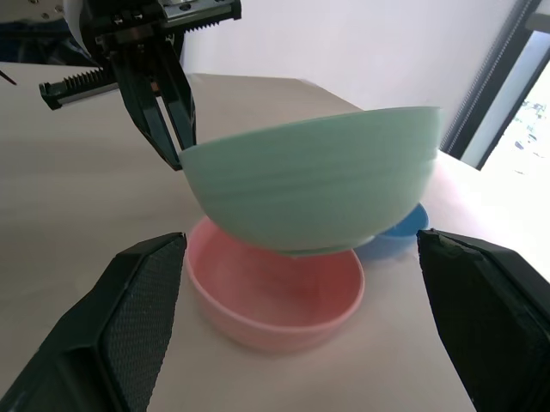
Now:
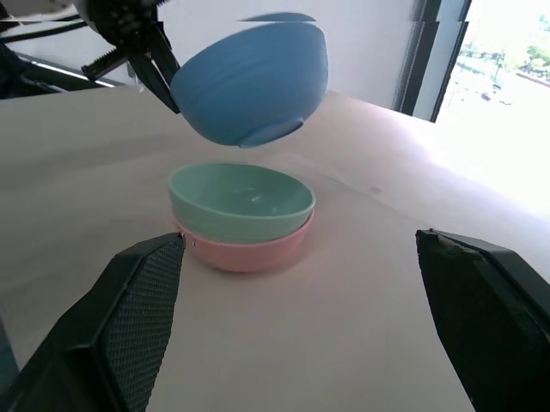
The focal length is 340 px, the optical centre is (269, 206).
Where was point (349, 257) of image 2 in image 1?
[395, 346]
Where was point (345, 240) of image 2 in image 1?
[390, 319]
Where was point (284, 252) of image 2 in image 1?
[321, 336]
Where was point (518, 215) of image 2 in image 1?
out of view
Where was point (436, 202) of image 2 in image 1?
hidden
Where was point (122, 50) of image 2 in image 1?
moved
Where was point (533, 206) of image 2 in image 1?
out of view
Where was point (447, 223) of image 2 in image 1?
hidden
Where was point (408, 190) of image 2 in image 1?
hidden
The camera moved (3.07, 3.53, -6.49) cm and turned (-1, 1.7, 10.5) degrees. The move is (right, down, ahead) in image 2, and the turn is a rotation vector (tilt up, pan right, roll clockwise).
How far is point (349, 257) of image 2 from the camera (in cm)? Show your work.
In image 1: (395, 346)
Lens distortion: small
Corrected for the turn = (395, 346) rotated by (1, -1.7, -10.5) degrees = (405, 314)
Parallax in y = 314 - 257 = 57 px
Pixels from centre = 314 - 206 = 108 px
Depth = (focal length × move down - pixels from centre × move ahead) / parallax = (340 × 3.53 - 108 × (-6.49)) / 57 = (1200.2 - (-700.92)) / 57 = 1901.12 / 57 = 33.4 cm
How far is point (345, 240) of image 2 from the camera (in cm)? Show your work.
In image 1: (390, 319)
Lens distortion: small
Corrected for the turn = (390, 319) rotated by (1, -1.7, -10.5) degrees = (396, 289)
Parallax in x = 396 - 345 = 51 px
Pixels from centre = 396 - 269 = 127 px
Depth = (focal length × move right - pixels from centre × move ahead) / parallax = (340 × 3.07 - 127 × (-6.49)) / 51 = (1043.8 - (-824.23)) / 51 = 1868.03 / 51 = 36.6 cm
